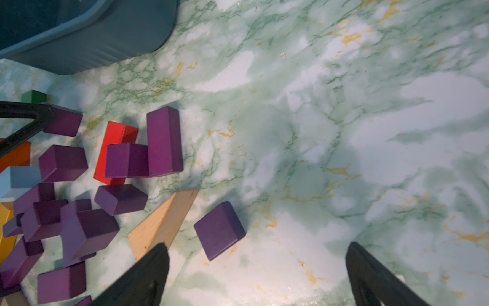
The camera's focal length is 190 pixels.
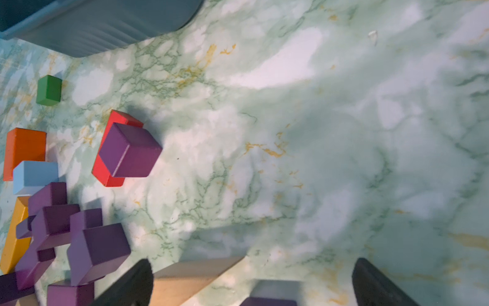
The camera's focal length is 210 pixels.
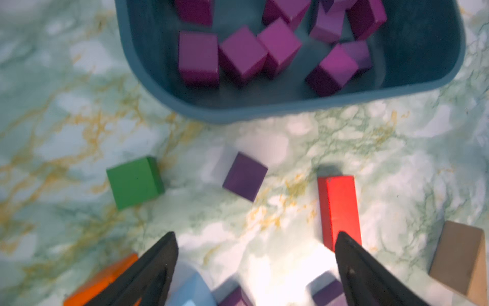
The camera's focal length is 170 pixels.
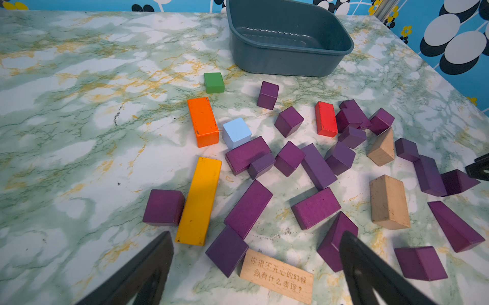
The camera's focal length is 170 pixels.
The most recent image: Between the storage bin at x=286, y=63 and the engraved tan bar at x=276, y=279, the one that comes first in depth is the engraved tan bar.
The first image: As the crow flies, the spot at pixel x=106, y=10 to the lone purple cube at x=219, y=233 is 18.7cm.
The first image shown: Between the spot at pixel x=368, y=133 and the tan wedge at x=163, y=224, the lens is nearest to the spot at pixel x=368, y=133.
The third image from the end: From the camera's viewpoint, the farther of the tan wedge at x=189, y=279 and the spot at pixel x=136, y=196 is the spot at pixel x=136, y=196.
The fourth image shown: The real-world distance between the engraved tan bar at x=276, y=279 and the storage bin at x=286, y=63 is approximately 30.6cm.
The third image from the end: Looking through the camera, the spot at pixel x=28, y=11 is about 23.0cm away.
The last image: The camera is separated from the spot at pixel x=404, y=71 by 46.0cm.
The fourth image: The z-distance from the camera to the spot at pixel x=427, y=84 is 45.4cm.
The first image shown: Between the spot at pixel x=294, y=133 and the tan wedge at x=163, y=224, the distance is 12.3cm.
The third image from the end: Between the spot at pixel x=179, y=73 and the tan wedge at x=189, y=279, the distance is 14.3cm.
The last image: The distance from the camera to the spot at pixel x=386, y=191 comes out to 23.1cm.
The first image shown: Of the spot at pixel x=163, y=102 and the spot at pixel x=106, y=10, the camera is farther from the spot at pixel x=163, y=102.
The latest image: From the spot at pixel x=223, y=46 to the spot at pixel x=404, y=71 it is 47.9cm.
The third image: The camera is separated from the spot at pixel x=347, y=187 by 15.9cm.
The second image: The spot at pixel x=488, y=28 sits 9.1cm from the camera.
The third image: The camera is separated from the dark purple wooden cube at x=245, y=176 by 14.3cm.
